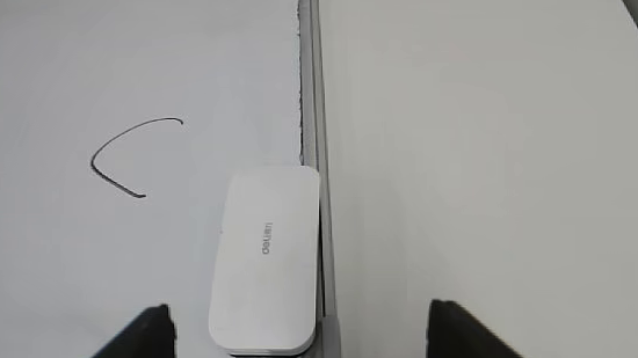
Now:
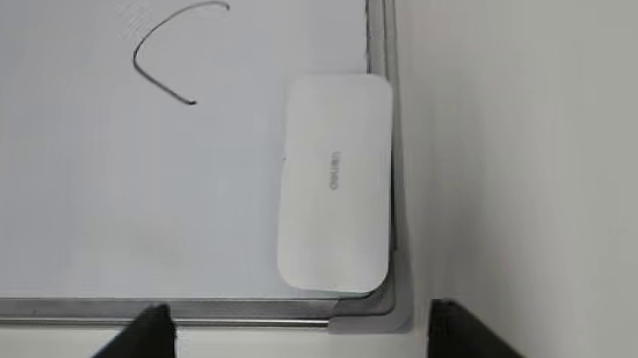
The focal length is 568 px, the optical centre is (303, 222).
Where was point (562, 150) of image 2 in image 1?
[474, 233]
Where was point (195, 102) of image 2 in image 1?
[144, 195]
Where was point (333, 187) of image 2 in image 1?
[265, 251]
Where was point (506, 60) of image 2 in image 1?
[421, 163]
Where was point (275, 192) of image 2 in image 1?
[213, 270]
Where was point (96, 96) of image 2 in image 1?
[52, 192]
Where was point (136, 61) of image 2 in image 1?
[93, 165]
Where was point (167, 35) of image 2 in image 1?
[125, 143]
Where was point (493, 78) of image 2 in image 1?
[411, 177]
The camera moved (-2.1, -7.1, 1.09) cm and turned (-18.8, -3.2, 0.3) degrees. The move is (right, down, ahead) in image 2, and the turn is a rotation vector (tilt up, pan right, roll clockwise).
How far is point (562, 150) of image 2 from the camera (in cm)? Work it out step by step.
Same point in image 1: (474, 233)
Lens distortion: small
With the camera's turn undone = (474, 233) rotated by (18.8, 3.2, -0.3) degrees = (519, 38)
Parallax in y = 38 - 150 = -112 px
Pixels from centre = 38 - 222 = -184 px
Depth = (focal length × move down - pixels from centre × move ahead) / parallax = (568 × (-7.1) - (-184) × 1.09) / (-112) = (-4032.8 - (-200.56)) / (-112) = -3832.24 / (-112) = 34.2 cm
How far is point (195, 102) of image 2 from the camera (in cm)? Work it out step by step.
Same point in image 1: (144, 195)
Lens distortion: small
With the camera's turn undone = (144, 195) rotated by (18.8, 3.2, -0.3) degrees = (167, 1)
Parallax in y = 1 - 102 = -101 px
Pixels from centre = 1 - 222 = -221 px
Depth = (focal length × move down - pixels from centre × move ahead) / parallax = (568 × (-7.1) - (-221) × 1.09) / (-101) = (-4032.8 - (-240.89)) / (-101) = -3791.91 / (-101) = 37.5 cm
